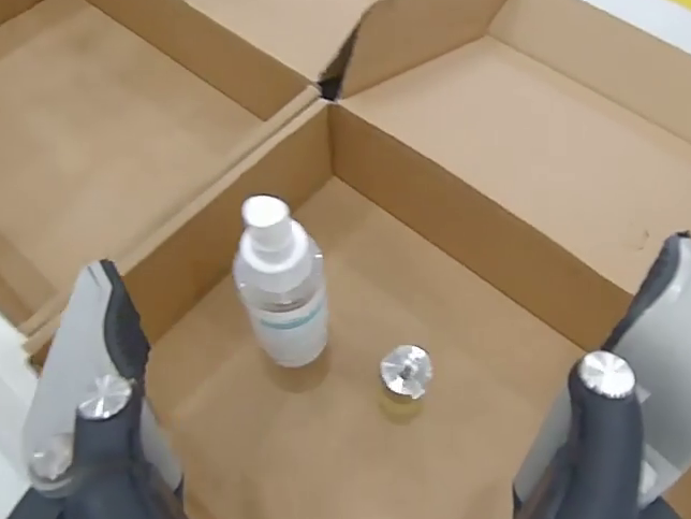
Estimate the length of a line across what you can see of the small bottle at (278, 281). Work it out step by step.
Real size ~ 3.7 cm
Opposite edges: (235, 285), (324, 277)
Size in pixels = sqrt((324 - 235)**2 + (285 - 277)**2) = 89 px
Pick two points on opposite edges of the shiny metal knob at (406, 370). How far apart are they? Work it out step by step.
Real size ~ 2.6 cm
Opposite edges: (406, 345), (406, 400)
Size in pixels = 400 - 345 = 55 px
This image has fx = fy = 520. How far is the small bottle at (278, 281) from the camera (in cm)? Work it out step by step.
Depth = focal length * real size / size in pixels = 520 * 3.7 / 89 = 21.6 cm
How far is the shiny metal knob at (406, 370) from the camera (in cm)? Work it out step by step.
Depth = focal length * real size / size in pixels = 520 * 2.6 / 55 = 24.6 cm
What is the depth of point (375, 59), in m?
0.32
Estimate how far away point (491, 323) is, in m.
0.31
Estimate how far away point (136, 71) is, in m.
0.41
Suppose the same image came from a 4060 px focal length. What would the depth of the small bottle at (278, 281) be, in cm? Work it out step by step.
Depth = focal length * real size / size in pixels = 4060 * 3.7 / 89 = 168.8 cm
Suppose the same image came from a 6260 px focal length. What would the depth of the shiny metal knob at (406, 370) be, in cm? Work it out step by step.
Depth = focal length * real size / size in pixels = 6260 * 2.6 / 55 = 295.9 cm
